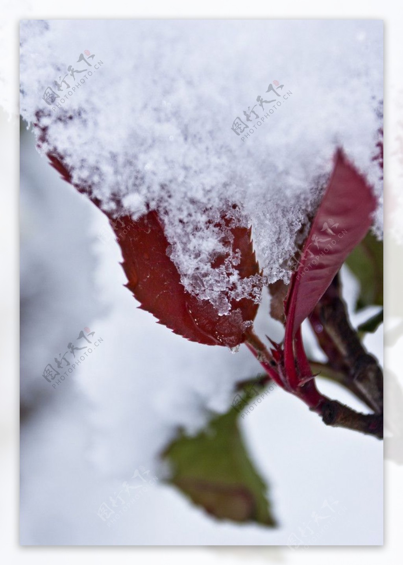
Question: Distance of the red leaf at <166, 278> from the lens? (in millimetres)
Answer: That's 178 millimetres.

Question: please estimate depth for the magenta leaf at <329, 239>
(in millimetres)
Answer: Estimated at 162 millimetres.

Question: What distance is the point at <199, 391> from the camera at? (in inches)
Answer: Roughly 7.7 inches from the viewpoint.

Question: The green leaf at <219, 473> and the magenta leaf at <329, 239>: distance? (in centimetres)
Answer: The distance is about 7.1 centimetres.

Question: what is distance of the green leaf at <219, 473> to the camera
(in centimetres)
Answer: The camera is 19.6 centimetres from the green leaf at <219, 473>.

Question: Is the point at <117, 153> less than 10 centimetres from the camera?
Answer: no

